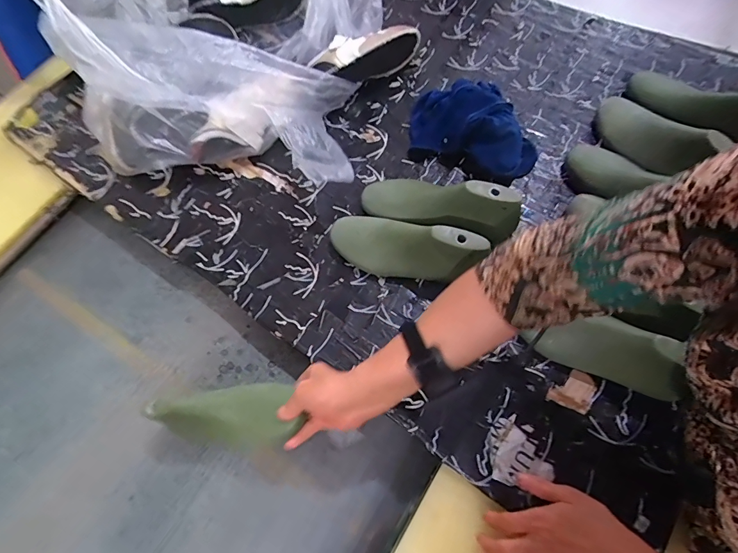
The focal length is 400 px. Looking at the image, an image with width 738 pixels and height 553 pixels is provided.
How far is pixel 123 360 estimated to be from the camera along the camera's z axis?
0.62 m

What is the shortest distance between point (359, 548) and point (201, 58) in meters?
0.70

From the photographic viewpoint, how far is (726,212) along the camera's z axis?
208 mm

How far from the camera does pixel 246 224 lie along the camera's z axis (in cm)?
63.7

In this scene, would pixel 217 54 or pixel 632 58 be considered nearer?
pixel 217 54

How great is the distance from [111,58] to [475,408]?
0.67 m

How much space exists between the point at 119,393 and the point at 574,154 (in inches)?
30.36

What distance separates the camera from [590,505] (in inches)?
16.70

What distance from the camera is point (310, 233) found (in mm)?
622

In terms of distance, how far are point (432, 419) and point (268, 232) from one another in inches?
14.26

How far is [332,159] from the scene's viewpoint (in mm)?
608

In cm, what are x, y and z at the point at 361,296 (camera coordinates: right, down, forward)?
(-1.1, 2.8, 57.7)

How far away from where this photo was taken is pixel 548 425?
0.49m

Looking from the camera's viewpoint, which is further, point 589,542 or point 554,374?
point 554,374

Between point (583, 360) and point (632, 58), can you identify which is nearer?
point (583, 360)

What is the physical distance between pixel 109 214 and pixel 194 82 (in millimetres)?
257

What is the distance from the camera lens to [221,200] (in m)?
0.66

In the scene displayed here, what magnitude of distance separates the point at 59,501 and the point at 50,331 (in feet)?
0.85

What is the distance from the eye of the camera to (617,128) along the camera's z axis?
0.60 metres

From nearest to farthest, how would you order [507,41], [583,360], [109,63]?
[583,360] < [109,63] < [507,41]

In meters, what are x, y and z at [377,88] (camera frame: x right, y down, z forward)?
(0.015, -0.330, 0.710)

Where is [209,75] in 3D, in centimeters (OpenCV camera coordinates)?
(-23.2, -29.2, 58.6)

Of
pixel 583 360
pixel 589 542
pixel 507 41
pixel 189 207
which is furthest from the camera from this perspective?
pixel 507 41
